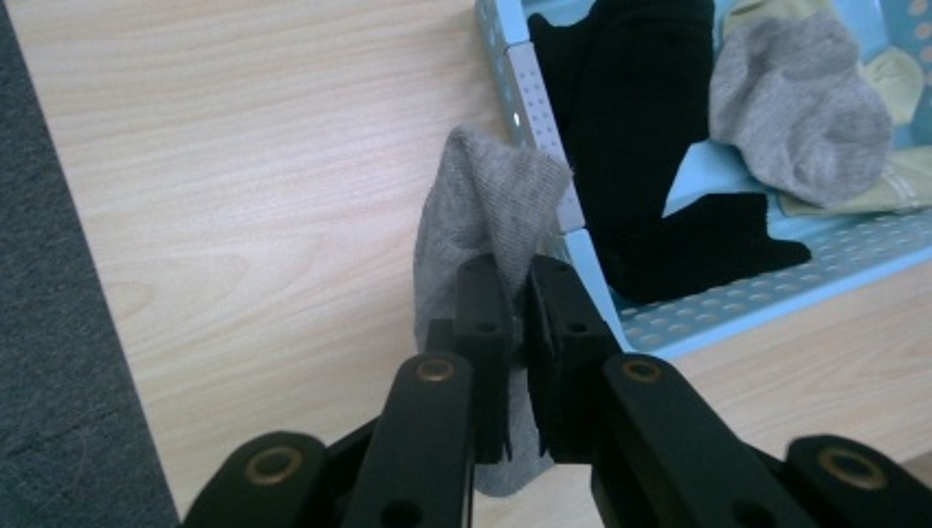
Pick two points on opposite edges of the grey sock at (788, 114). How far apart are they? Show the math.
True size ≈ 8.3 cm
Endpoints: (727, 142), (863, 81)
Size in pixels = sqrt((863 - 727)^2 + (142 - 81)^2) = 149 px
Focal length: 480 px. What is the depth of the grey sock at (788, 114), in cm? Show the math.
Depth = focal length * true size / size in pixels = 480 * 8.3 / 149 = 26.7 cm
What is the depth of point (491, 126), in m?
0.27
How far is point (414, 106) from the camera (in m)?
0.27
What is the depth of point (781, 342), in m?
0.31
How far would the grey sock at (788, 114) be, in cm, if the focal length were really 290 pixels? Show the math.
Depth = focal length * true size / size in pixels = 290 * 8.3 / 149 = 16.2 cm
